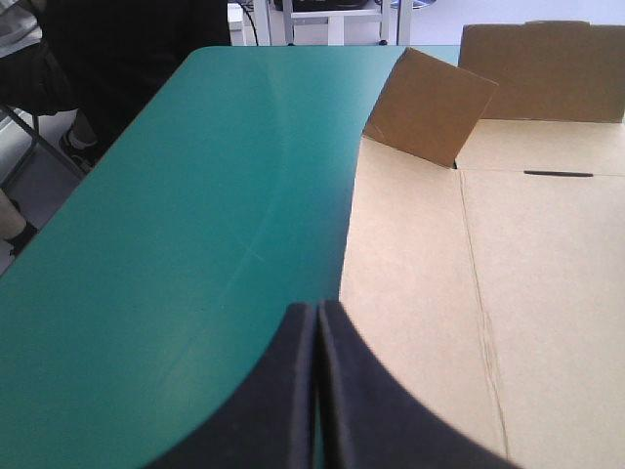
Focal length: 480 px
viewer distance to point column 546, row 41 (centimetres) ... 47.1
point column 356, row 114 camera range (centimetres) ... 56.3
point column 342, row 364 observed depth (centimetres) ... 8.6
